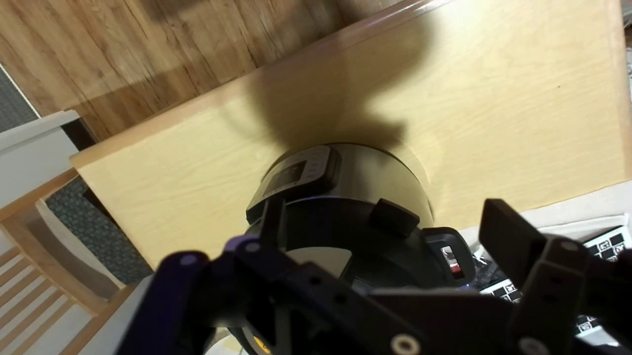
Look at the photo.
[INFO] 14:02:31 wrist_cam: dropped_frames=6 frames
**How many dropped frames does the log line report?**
The log line reports 6 dropped frames.

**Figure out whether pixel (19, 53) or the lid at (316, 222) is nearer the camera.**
The lid at (316, 222).

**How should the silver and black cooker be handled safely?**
Treat it as possibly hot and hold it by its black handles rather than the metal sides.

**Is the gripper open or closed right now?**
The gripper looks open, with its dark jaws spread apart at the bottom of the view.

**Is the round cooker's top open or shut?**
The cooker's top appears to be shut.

